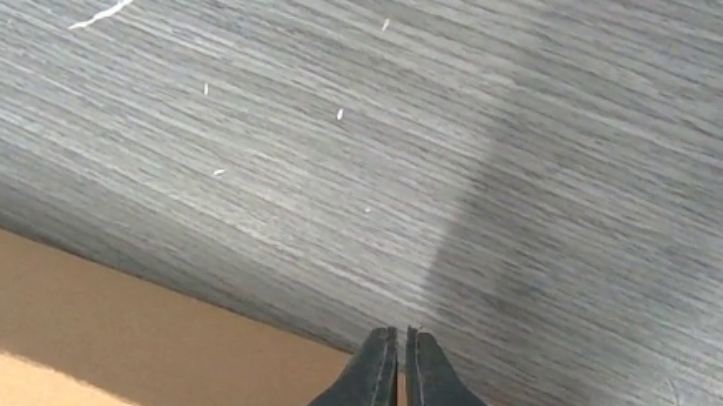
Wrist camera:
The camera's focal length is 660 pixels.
**Work out how far the gripper fingertips are from the cardboard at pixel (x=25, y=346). Measure in cm.**
About 8.8 cm straight-line.

